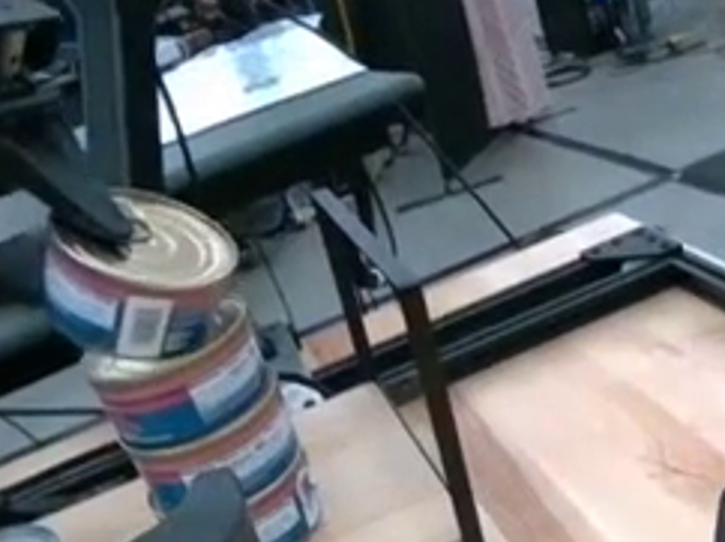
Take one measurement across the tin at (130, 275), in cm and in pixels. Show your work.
True size ≈ 7.9 cm
Edges: (50, 248), (220, 305)
Apparent size = √((220 - 50)² + (305 - 248)²) = 179 px
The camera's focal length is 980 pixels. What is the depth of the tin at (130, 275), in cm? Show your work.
Depth = focal length · true size / apparent size = 980 · 7.9 / 179 = 43.3 cm
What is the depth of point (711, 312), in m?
0.69
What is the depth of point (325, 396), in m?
0.72
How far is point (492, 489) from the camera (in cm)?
58.2
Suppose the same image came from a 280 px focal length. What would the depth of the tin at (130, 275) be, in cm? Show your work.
Depth = focal length · true size / apparent size = 280 · 7.9 / 179 = 12.4 cm
